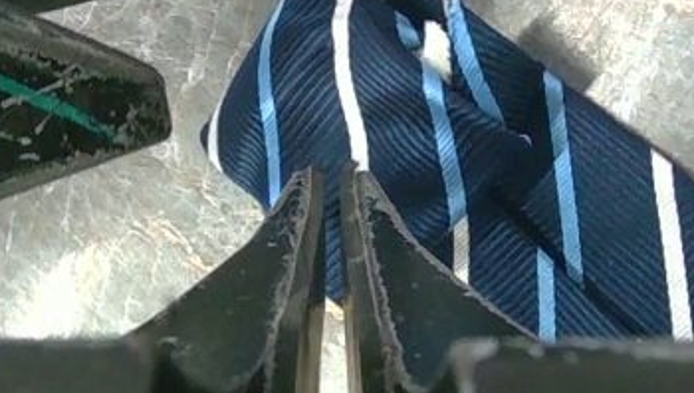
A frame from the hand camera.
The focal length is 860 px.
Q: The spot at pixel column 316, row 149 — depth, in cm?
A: 16.1 centimetres
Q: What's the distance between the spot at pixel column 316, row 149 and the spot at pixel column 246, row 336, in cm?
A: 8.3 centimetres
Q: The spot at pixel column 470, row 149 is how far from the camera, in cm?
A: 15.2 centimetres
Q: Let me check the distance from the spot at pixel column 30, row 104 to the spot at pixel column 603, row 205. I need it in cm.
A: 10.0 centimetres
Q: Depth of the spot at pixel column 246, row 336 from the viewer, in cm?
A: 8.1 centimetres
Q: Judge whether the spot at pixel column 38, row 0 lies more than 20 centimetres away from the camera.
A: no
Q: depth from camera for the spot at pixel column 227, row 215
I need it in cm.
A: 21.0 centimetres
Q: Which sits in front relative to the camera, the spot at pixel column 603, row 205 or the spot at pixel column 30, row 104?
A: the spot at pixel column 30, row 104
